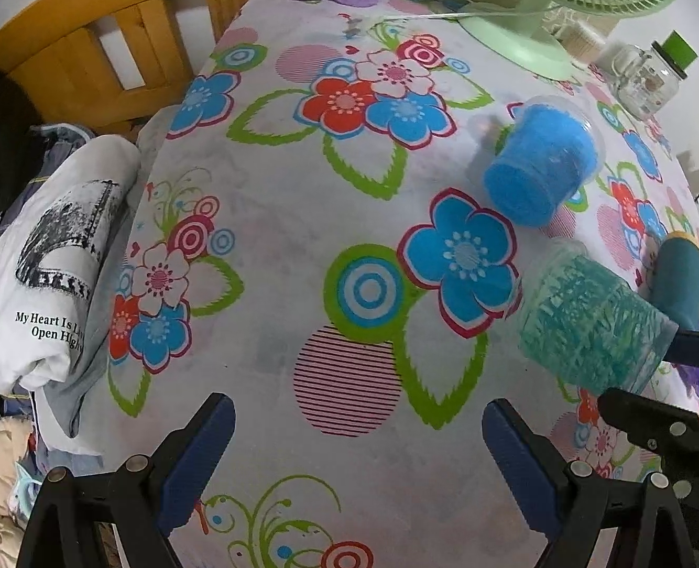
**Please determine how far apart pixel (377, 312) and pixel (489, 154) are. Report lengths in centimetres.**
15.7 centimetres

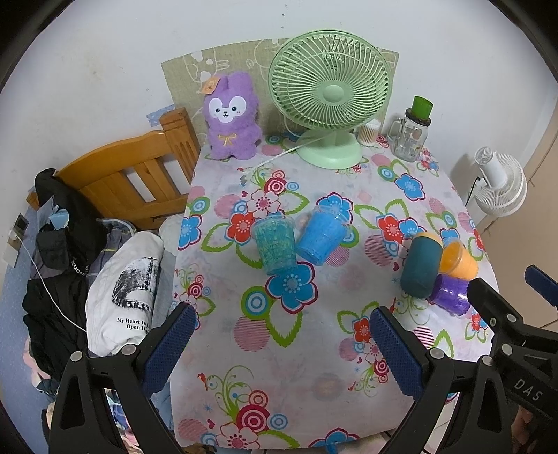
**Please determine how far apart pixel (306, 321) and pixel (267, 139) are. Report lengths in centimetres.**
47.8 centimetres

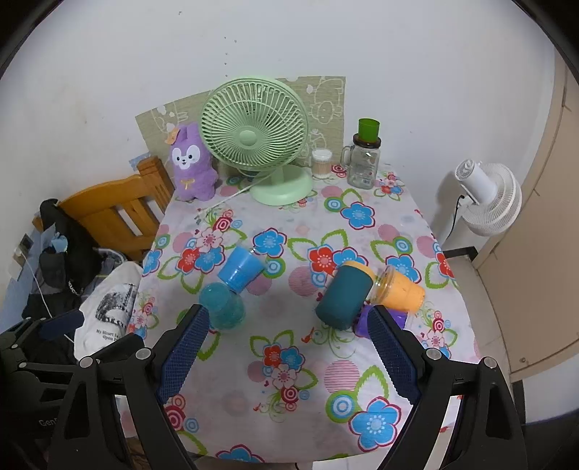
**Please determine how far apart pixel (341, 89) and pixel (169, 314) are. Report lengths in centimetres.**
68.2 centimetres

